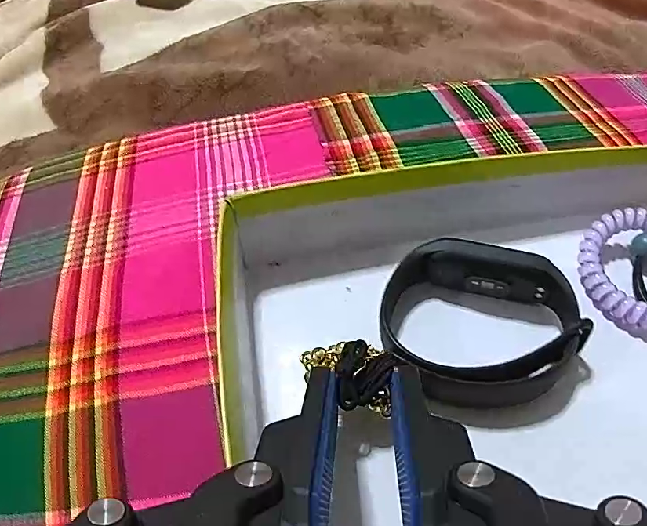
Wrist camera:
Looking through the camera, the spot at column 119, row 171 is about 22.4 centimetres away.
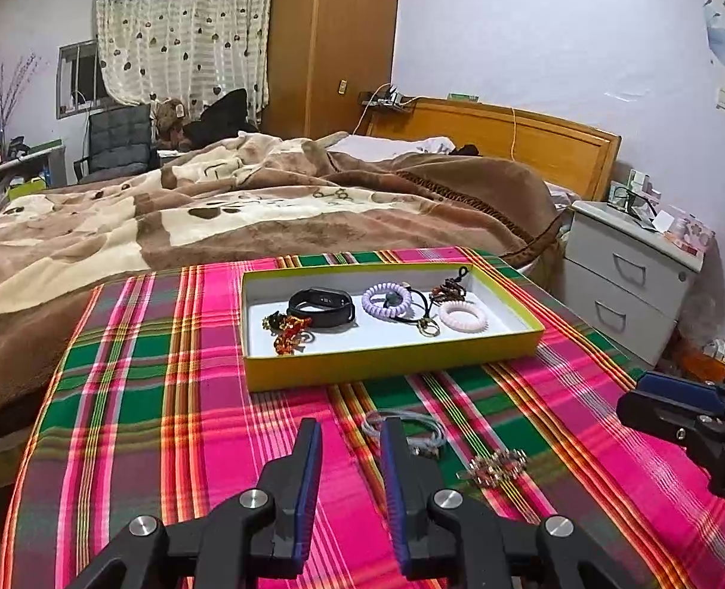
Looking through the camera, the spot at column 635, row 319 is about 77.7 centimetres away.
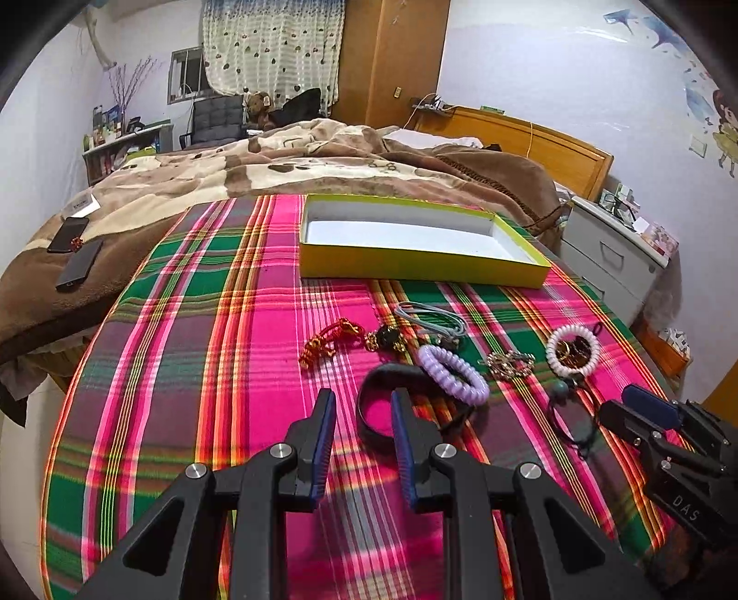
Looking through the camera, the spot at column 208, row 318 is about 19.5 centimetres away.
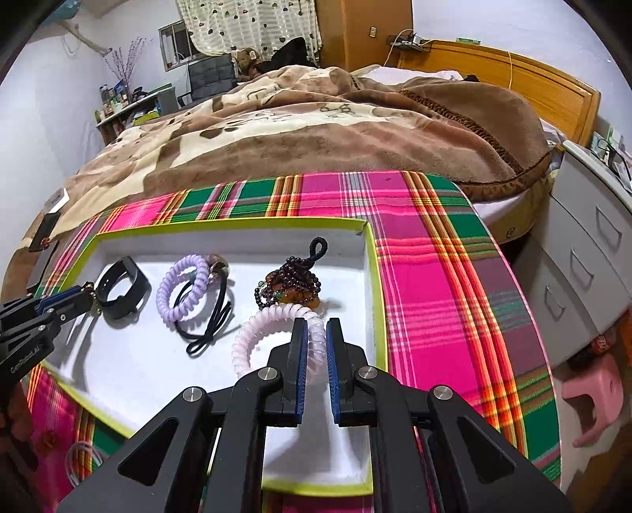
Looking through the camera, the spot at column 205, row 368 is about 12.6 centimetres away.
